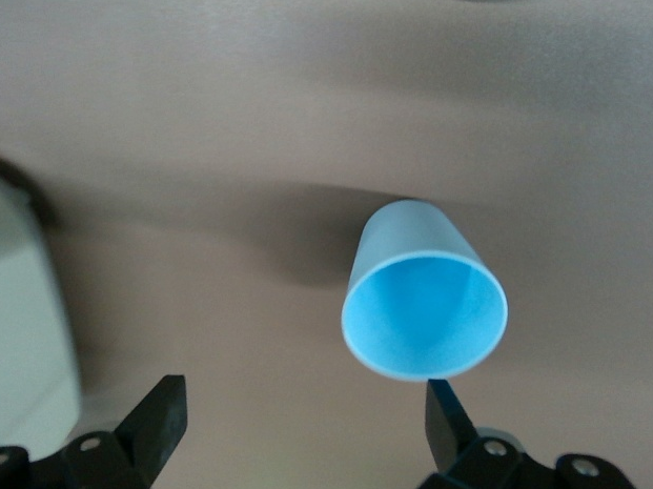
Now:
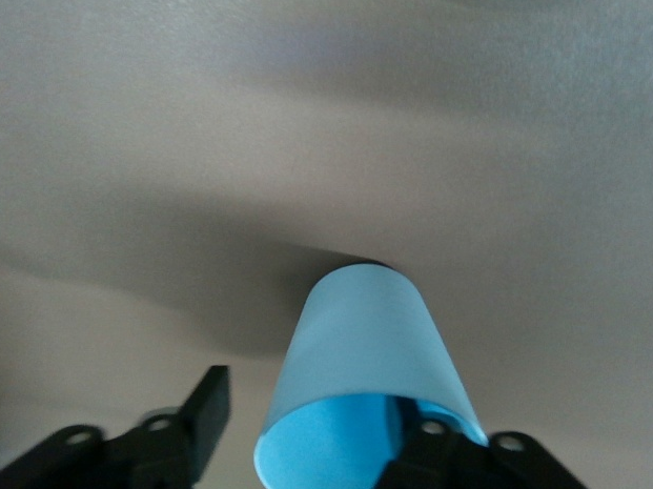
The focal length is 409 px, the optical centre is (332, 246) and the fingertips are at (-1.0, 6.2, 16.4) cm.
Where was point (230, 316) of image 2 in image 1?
[305, 252]
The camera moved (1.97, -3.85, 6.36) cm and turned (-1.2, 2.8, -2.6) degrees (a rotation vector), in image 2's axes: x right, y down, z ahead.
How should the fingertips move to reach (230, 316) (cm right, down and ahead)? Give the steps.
In image 1: (305, 252)
Lens distortion: small
Corrected for the turn = (305, 252) rotated by (1.2, -2.8, 2.6) degrees = (285, 242)
Shift in y = 242 − 316 = -74 px
Pixels from centre = 242 − 246 = -4 px
Depth = (focal length × move down − pixels from centre × move ahead) ÷ shift = (409 × (-3.85) − (-4) × 6.36) ÷ (-74) = (-1574.65 − (-25.44)) ÷ (-74) = -1549.21 ÷ (-74) = 20.9 cm
Right of the camera = (x − centre x) × depth ÷ focal length = (230 − 332) × 20.9 ÷ 409 = -5.2 cm
Down from the camera = (y − centre y) × depth ÷ focal length = (316 − 246) × 20.9 ÷ 409 = 3.6 cm
From the fingertips = (right, down, depth) − fingertips = (-5.2, 3.6, 20.9) − (-1.0, 6.2, 16.4) = (-4.2, -2.6, 4.5) cm
Between the fingers? no
